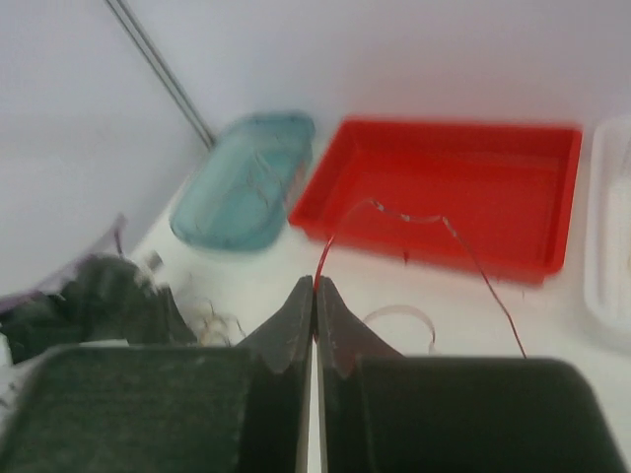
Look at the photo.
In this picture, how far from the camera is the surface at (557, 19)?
20.9 inches
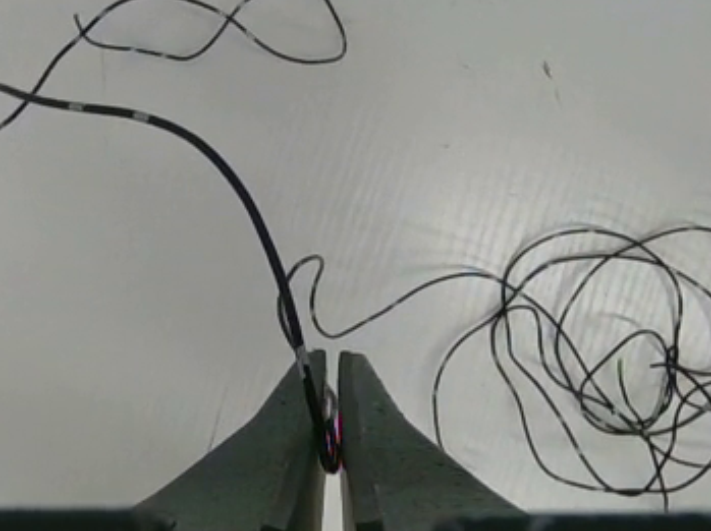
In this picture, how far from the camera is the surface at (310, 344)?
13.7 inches
